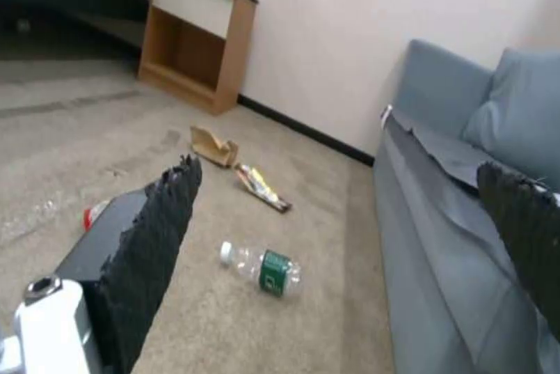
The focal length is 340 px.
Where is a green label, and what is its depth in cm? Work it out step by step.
Location: (275, 263)
Endpoints: (260, 270), (286, 276)
Size in the image = sqrt((286 - 260)^2 + (276 - 270)^2) = 27 px
True size: about 5.6 cm
Distance = focal length * true size / size in the image = 340 * 5.6 / 27 = 70.5 cm
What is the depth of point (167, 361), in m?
0.520
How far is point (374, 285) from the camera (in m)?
0.945
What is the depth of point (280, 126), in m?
1.917
